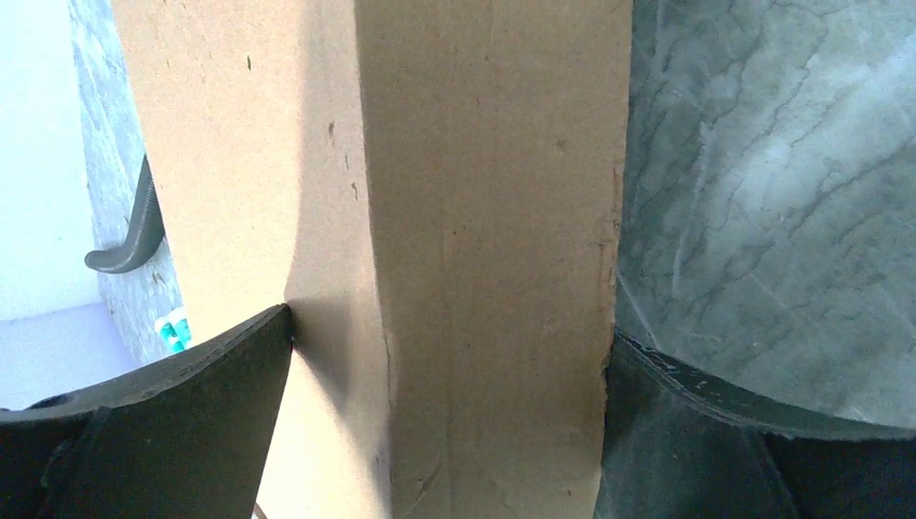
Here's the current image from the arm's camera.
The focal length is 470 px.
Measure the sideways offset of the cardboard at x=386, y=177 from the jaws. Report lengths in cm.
left by 0.8 cm
